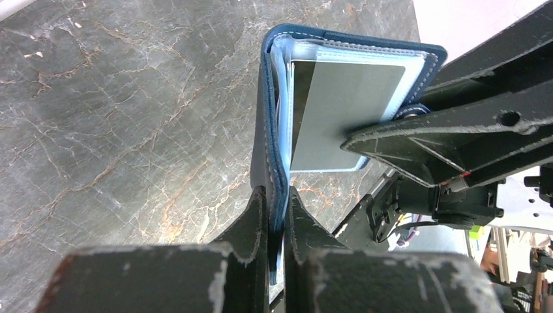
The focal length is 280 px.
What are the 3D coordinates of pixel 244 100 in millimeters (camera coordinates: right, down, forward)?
(-37, -57, 282)

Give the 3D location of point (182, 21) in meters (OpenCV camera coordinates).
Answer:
(-0.084, -0.116, 0.238)

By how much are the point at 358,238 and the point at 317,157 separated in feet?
0.969

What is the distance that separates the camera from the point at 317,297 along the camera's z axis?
0.102ft

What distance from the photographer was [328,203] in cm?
37.6

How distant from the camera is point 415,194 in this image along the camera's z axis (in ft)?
1.511

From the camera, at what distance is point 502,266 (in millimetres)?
1169

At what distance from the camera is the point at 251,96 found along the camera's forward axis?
0.945ft

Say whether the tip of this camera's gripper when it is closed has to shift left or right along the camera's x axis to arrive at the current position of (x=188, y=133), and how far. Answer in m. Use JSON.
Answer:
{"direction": "left", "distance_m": 0.077}

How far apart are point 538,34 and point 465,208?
12.33 inches

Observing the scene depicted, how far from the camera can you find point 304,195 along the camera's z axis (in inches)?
13.52

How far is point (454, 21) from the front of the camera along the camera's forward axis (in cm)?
57.9

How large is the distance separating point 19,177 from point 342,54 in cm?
19.8

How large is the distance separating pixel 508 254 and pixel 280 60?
1.470 metres

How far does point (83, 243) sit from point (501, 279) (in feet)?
5.079

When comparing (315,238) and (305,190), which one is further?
(305,190)

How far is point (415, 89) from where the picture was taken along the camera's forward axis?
13.9cm

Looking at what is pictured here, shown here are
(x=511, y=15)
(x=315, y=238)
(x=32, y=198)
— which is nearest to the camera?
(x=315, y=238)

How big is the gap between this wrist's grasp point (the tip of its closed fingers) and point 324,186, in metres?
0.228

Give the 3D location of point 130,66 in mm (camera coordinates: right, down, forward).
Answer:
(-113, -68, 210)

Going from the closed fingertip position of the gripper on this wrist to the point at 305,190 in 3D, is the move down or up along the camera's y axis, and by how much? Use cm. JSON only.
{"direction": "down", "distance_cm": 2.2}

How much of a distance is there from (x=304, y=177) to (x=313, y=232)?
0.258 meters

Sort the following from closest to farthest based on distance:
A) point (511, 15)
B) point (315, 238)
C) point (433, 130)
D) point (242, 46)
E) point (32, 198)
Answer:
point (315, 238) → point (433, 130) → point (32, 198) → point (242, 46) → point (511, 15)

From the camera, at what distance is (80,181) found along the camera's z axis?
188 millimetres

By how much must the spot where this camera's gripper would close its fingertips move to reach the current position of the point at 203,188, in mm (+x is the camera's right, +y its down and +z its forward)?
(-67, 10, 101)

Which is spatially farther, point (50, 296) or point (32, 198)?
point (32, 198)

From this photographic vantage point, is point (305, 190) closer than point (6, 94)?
No
